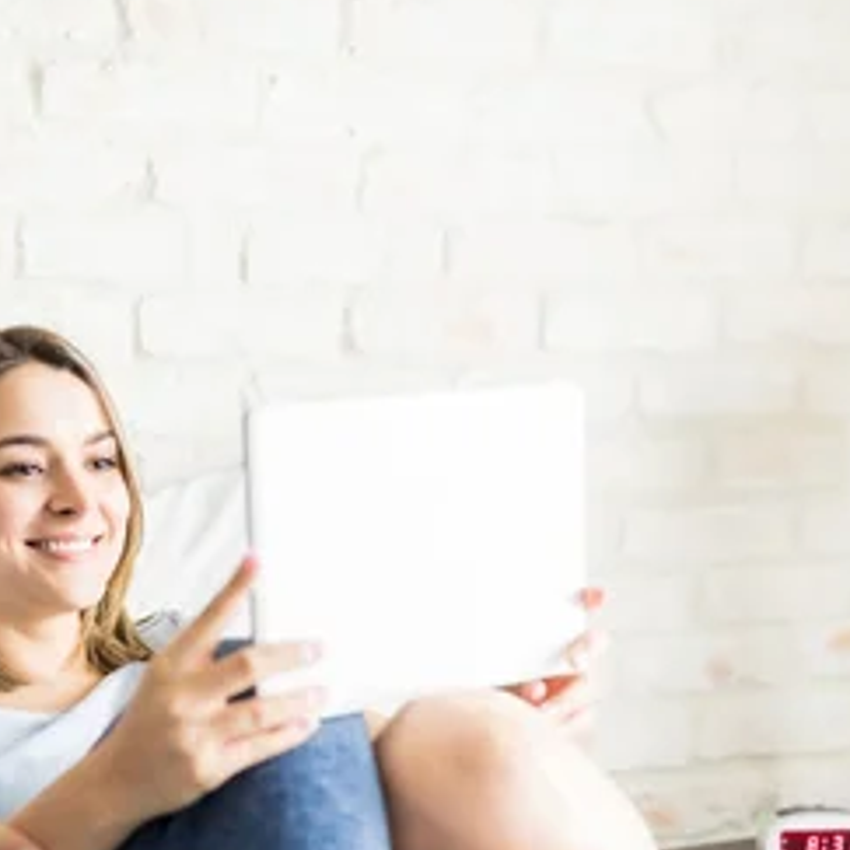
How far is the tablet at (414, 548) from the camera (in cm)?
120.5
